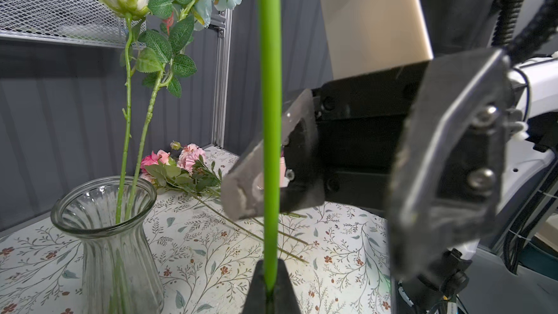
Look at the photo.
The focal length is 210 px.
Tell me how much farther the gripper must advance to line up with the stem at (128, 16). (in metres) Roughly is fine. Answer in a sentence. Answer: Only counting the approach direction, the stem at (128, 16) is forward of the fingertip plane by 0.28 m.
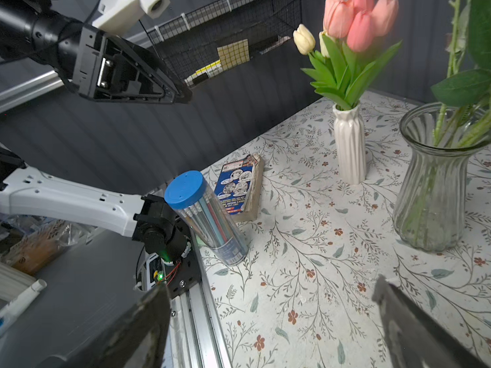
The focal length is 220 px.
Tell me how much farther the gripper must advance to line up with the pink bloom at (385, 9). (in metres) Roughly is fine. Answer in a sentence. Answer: Only counting the approach direction, the pink bloom at (385, 9) is forward of the fingertip plane by 0.29 m.
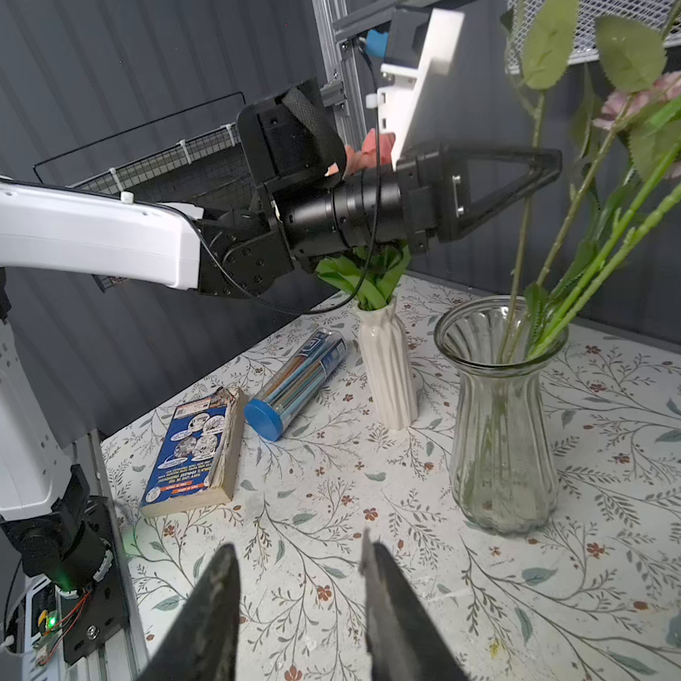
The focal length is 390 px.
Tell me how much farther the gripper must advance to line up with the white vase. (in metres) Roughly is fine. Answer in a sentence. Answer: Only counting the approach direction, the white vase is forward of the fingertip plane by 0.36 m.
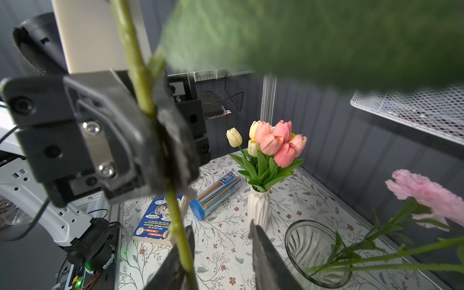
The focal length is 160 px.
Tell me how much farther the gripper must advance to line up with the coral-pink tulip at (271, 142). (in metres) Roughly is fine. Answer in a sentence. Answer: Only counting the approach direction, the coral-pink tulip at (271, 142) is forward of the fingertip plane by 0.20 m.
